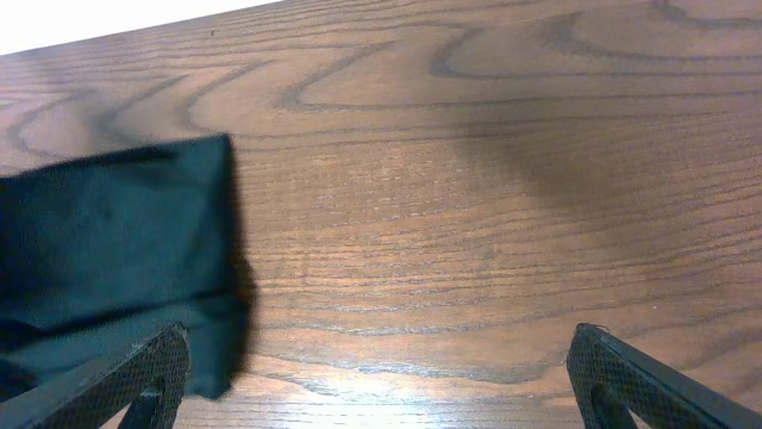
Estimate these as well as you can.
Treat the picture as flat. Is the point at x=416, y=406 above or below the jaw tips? Below.
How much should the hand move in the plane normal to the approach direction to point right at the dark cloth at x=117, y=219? Left: 22.6cm, down: 7.1cm.
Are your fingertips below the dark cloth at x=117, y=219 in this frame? Yes.
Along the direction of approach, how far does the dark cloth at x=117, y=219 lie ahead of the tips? 22.4cm.
